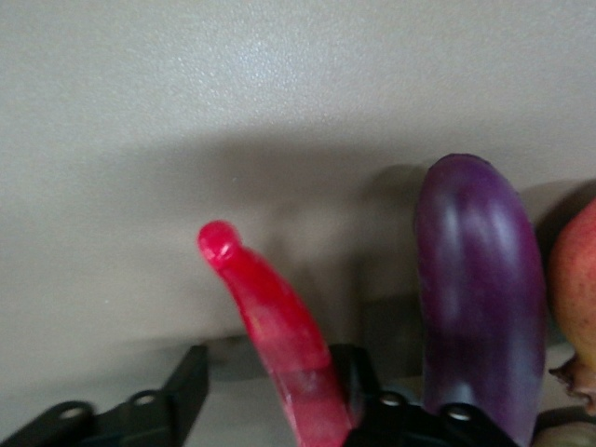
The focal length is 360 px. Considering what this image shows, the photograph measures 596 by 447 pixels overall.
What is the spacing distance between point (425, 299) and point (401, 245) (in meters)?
0.025

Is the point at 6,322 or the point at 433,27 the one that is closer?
the point at 433,27

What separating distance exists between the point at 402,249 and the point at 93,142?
4.79 inches

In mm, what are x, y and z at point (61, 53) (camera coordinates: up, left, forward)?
(58, 80, 120)

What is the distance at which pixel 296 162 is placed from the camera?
0.132 meters

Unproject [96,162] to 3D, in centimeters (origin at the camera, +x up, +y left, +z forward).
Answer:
(2.4, 7.4, 13.0)

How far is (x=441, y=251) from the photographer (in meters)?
0.115

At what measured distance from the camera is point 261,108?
126 mm

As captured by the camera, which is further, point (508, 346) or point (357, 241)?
point (357, 241)

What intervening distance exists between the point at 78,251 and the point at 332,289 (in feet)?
0.331

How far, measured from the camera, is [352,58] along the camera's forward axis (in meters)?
0.123

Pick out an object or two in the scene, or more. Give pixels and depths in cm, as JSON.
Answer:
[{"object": "red chili pepper", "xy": [270, 326], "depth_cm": 11.9}]

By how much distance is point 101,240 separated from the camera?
0.453 feet

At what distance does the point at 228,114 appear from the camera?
12.7cm

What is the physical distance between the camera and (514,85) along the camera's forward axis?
4.97 inches

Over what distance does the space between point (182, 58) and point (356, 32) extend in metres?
0.059

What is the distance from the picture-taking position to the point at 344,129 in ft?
0.423
